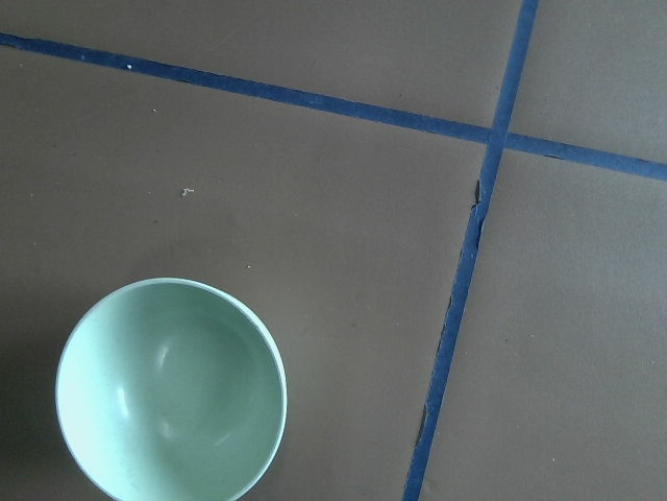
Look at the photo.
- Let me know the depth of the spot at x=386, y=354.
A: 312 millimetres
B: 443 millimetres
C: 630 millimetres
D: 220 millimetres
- A
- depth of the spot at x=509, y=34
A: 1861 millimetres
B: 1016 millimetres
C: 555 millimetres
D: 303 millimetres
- D
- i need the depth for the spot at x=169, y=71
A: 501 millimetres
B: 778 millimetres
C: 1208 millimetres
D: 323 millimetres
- D
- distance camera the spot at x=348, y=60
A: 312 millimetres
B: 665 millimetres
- A
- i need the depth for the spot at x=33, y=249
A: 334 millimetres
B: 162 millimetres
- A
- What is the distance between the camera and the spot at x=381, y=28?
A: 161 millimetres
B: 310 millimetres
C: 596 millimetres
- B
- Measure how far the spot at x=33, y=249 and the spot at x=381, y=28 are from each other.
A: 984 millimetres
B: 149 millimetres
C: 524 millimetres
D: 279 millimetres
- D
